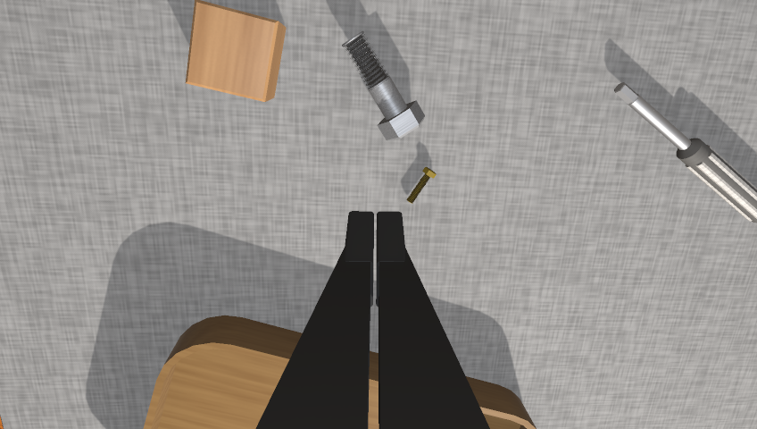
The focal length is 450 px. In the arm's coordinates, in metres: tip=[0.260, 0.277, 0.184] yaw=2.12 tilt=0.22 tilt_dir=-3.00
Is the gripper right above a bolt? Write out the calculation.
Bolt: at (421, 184)
Where the gripper would land: (358, 165)
Error right in the image ≈ 0.031 m
Error up in the image ≈ -0.009 m
Image right, in the arm's axes = (cos(yaw), sin(yaw)) = (cos(2.12), sin(2.12)) = (-0.522, 0.853)
Image up, in the arm's axes = (-sin(yaw), cos(yaw)) = (-0.853, -0.522)
Move = error right × image right + error up × image up = 0.031 × (-0.522, 0.853) + (-0.009) × (-0.853, -0.522) = (-0.009, 0.031) m
Goal = tip + move = (0.260, 0.277) + (-0.009, 0.031) = (0.251, 0.308) m
Length of the move = √((-0.009)² + 0.031²) = 0.032 m
Lined up (within 0.02 m)? 0.032 ≥ 0.02, so no
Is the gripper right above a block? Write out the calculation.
Block: at (234, 52)
Where the gripper would land: (358, 165)
Error right in the image ≈ -0.050 m
Error up in the image ≈ 0.052 m
Image right, in the arm's axes = (cos(yaw), sin(yaw)) = (cos(2.12), sin(2.12)) = (-0.522, 0.853)
Image up, in the arm's axes = (-sin(yaw), cos(yaw)) = (-0.853, -0.522)
Move = error right × image right + error up × image up = -0.050 × (-0.522, 0.853) + 0.052 × (-0.853, -0.522) = (-0.018, -0.070) m
Goal = tip + move = (0.260, 0.277) + (-0.018, -0.070) = (0.242, 0.207) m
Length of the move = √((-0.018)² + (-0.070)²) = 0.072 m
Lined up (within 0.02 m)? 0.072 ≥ 0.02, so no
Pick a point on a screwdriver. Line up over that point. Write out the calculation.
Screwdriver: at (699, 158)
Where the gripper would land: (358, 165)
Error right in the image ≈ 0.172 m
Error up in the image ≈ 0.006 m
Image right, in the arm's axes = (cos(yaw), sin(yaw)) = (cos(2.12), sin(2.12)) = (-0.522, 0.853)
Image up, in the arm's axes = (-sin(yaw), cos(yaw)) = (-0.853, -0.522)
Move = error right × image right + error up × image up = 0.172 × (-0.522, 0.853) + 0.006 × (-0.853, -0.522) = (-0.095, 0.144) m
Goal = tip + move = (0.260, 0.277) + (-0.095, 0.144) = (0.165, 0.421) m
Length of the move = √((-0.095)² + 0.144²) = 0.173 m
Lined up before moving (within 0.02 m)? 0.173 ≥ 0.02, so no
